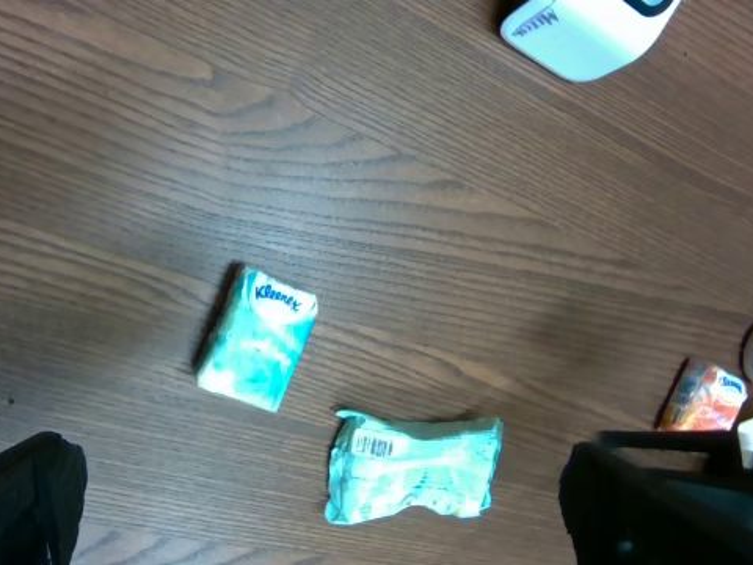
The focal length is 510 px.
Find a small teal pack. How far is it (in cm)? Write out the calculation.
Location: (261, 331)
Edge pixels: (233, 397), (281, 285)
Apparent size = √((281 - 233)² + (397 - 285)²) = 122 px
Actual size ≈ 7.1 cm
Distance = focal length · actual size / apparent size = 510 · 7.1 / 122 = 29.7 cm
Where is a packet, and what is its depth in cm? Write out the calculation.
Location: (403, 463)
Edge pixels: (330, 466), (493, 475)
Apparent size = √((493 - 330)² + (475 - 466)²) = 163 px
Actual size ≈ 11.7 cm
Distance = focal length · actual size / apparent size = 510 · 11.7 / 163 = 36.6 cm
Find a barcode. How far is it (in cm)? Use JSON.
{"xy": [369, 446], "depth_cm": 33.0}
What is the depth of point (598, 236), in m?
0.413
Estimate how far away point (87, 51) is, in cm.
27.8
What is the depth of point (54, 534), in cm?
9.0
